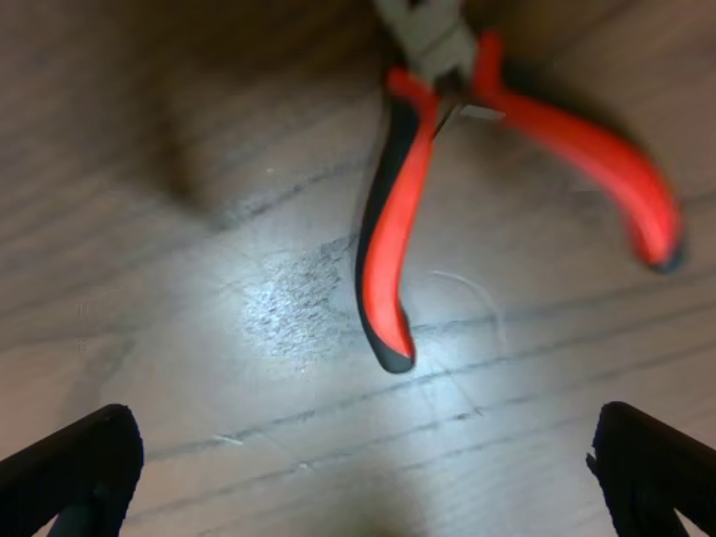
Query: Estimate the camera's range to the spot at pixel column 622, row 455. In cm, please.
Result: 8.6cm
Query: What's the camera depth reading for the spot at pixel column 91, row 109? In cm, please.
Result: 11.7cm
Query: What's the depth of the spot at pixel column 228, row 319 in this frame? In cm, please.
Result: 14.4cm
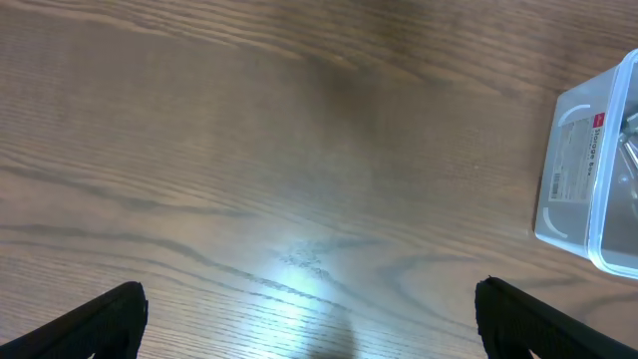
Query: Estimate the camera's range to the spot at pixel column 143, row 82. In cm, please.
Result: 37.0cm
Query: What's the camera depth reading for the spot at pixel column 161, row 202? In cm, please.
Result: 36.7cm
Query: What's the depth of the spot at pixel column 612, row 30 in this frame? In cm, please.
Result: 35.2cm
